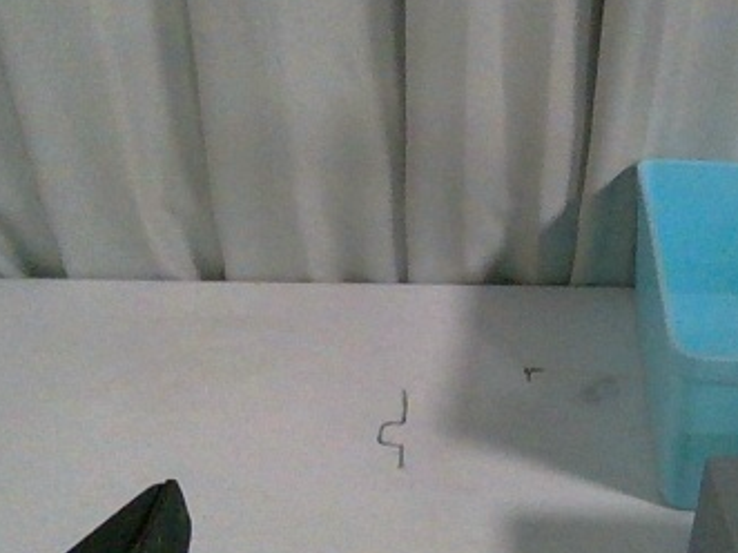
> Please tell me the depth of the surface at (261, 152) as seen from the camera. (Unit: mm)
around 607 mm
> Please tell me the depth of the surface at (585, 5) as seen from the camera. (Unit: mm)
around 538 mm
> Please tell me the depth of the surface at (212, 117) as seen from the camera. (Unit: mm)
around 594 mm
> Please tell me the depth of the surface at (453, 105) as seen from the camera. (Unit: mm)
around 571 mm
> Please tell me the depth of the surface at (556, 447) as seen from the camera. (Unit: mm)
around 497 mm
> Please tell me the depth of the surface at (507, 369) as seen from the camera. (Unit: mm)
around 562 mm
